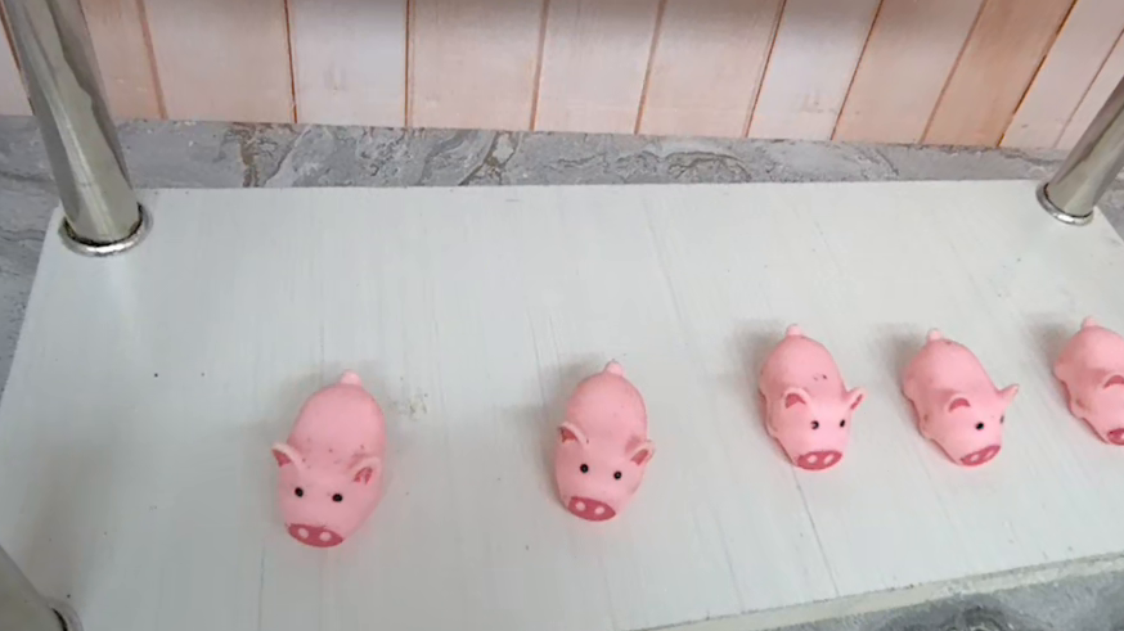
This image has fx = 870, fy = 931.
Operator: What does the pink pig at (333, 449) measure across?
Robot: Approx. 3.1 cm.
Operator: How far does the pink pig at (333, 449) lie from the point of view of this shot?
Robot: Approx. 26.3 cm.
